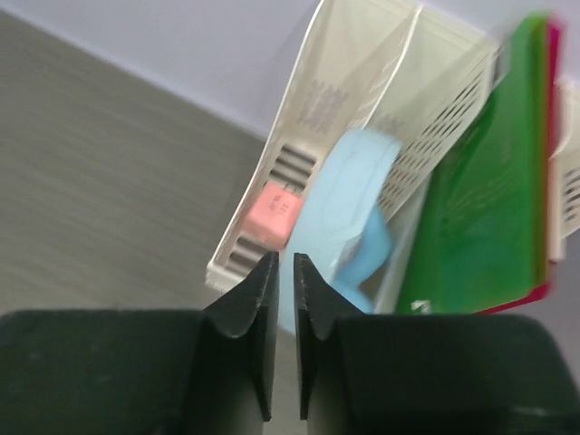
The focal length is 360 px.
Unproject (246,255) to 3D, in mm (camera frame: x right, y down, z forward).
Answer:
(-60, 51, 477)

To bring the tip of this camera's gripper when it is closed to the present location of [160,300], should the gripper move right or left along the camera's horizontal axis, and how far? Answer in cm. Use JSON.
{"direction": "left", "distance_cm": 15.8}

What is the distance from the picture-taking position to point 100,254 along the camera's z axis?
437 millimetres

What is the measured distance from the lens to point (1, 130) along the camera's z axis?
46.3cm

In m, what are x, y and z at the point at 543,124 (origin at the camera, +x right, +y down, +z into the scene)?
(0.172, -0.063, 0.240)

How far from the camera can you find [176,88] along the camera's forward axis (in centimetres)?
54.5

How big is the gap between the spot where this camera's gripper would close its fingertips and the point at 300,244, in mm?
87

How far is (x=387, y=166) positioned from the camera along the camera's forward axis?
0.817 ft

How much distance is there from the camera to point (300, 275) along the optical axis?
113 millimetres

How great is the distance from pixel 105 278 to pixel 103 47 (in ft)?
1.143

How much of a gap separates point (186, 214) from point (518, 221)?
38.6 centimetres

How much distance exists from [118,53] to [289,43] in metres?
0.288

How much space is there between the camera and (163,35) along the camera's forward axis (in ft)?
1.531

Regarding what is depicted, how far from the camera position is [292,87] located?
36.5 cm

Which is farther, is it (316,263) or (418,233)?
(418,233)

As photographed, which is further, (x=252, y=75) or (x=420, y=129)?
(x=252, y=75)

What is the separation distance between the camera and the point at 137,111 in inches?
20.55

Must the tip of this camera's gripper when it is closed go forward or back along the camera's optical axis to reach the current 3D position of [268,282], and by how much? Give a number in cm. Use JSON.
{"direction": "back", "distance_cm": 4.1}

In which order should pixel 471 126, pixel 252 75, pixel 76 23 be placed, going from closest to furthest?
pixel 471 126, pixel 252 75, pixel 76 23

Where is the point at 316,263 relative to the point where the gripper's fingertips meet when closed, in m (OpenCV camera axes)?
(0.019, 0.012, 0.082)

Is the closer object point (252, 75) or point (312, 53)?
point (312, 53)

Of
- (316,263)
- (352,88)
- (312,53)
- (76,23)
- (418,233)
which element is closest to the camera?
(316,263)

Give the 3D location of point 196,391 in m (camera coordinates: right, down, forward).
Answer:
(-0.011, 0.021, 0.042)

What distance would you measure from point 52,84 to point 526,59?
22.85 inches

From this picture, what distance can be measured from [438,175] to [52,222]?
1.505 ft

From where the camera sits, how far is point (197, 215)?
19.11 inches

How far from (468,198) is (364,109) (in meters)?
0.147
